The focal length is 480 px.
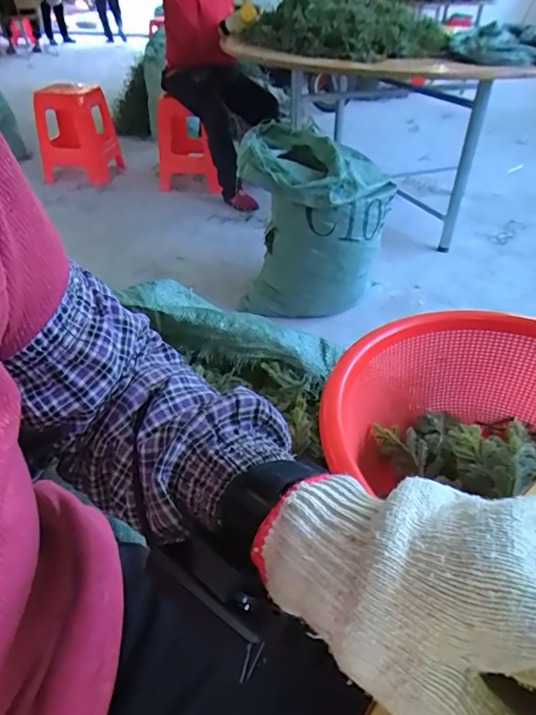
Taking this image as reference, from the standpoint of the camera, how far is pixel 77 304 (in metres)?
0.278

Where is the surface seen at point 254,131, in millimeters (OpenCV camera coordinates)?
(-43, -704, 1496)

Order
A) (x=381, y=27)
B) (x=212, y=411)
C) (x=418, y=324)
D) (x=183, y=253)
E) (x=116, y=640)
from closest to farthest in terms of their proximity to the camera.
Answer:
(x=212, y=411), (x=116, y=640), (x=418, y=324), (x=381, y=27), (x=183, y=253)

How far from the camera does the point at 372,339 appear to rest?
60.3 centimetres

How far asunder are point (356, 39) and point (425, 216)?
713 mm

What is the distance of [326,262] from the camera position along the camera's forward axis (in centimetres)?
143.7

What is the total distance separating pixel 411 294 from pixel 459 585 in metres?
1.658

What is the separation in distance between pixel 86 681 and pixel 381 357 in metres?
0.474

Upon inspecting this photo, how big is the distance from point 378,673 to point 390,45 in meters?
1.740

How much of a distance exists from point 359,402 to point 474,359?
0.169m

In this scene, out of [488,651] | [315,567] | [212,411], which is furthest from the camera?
[212,411]

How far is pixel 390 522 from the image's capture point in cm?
19.2

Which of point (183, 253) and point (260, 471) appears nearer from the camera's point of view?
point (260, 471)

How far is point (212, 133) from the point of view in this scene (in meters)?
2.178

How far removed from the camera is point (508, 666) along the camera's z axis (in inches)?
6.46

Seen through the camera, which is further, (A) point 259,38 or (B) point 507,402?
(A) point 259,38

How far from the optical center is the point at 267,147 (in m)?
1.401

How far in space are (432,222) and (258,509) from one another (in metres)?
1.858

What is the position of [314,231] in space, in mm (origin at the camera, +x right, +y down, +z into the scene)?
(134, -363, 1389)

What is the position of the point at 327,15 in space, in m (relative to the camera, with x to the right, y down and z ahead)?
(0.187, -1.079, 1.520)

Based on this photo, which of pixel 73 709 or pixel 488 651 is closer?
pixel 488 651

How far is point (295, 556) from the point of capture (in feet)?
0.675

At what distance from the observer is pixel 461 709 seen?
165 millimetres
